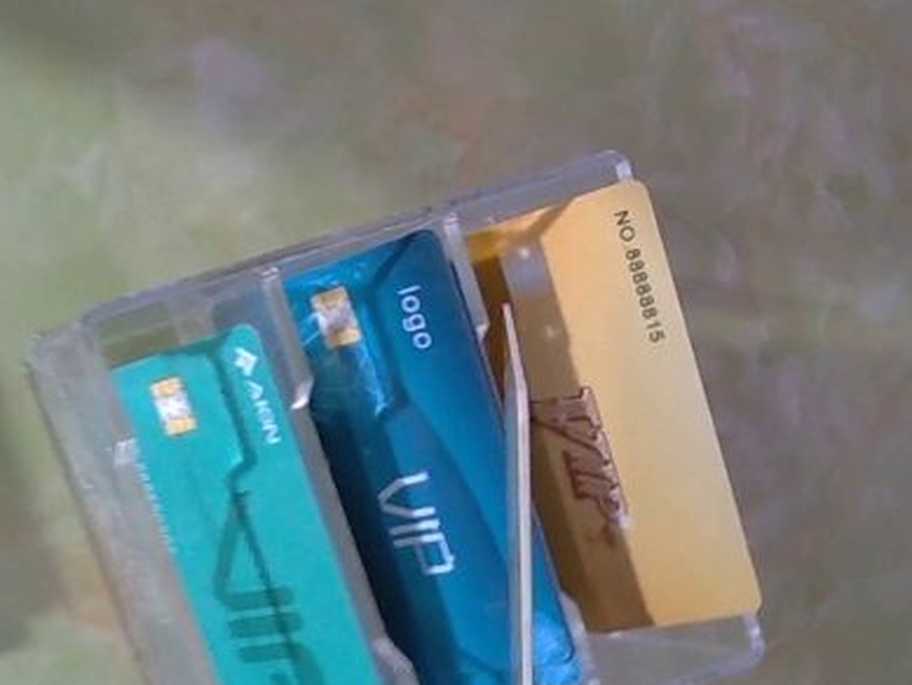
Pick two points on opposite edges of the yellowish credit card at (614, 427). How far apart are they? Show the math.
True size ≈ 8.5 cm
Opposite edges: (552, 207), (670, 625)
Size in the image = √((670 - 552)² + (625 - 207)²) = 434 px
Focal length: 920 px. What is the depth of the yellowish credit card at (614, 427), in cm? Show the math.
Depth = focal length × true size / size in the image = 920 × 8.5 / 434 = 18.0 cm
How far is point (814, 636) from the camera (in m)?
0.26
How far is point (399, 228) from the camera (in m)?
0.17
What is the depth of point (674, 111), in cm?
24.0
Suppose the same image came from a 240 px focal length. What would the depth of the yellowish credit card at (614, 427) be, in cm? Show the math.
Depth = focal length × true size / size in the image = 240 × 8.5 / 434 = 4.7 cm
